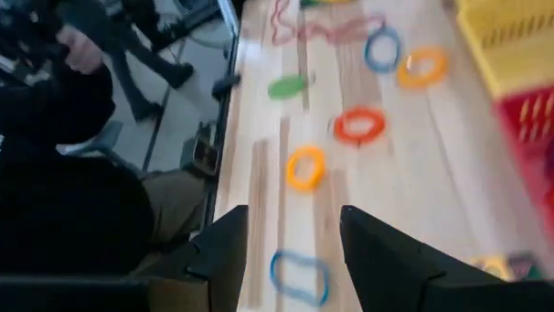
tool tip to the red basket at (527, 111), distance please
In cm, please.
Straight-line range from the fingertips to the red basket at (527, 111): 21.7 cm.
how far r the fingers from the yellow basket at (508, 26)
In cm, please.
The gap from the gripper tips to the yellow basket at (508, 26) is around 30.8 cm.
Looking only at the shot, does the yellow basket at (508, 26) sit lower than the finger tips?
No.
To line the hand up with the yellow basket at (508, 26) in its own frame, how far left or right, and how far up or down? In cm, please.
In the gripper frame, pointing the fingers straight at the yellow basket at (508, 26) calls for a shift of 21.4 cm right and 8.0 cm up.
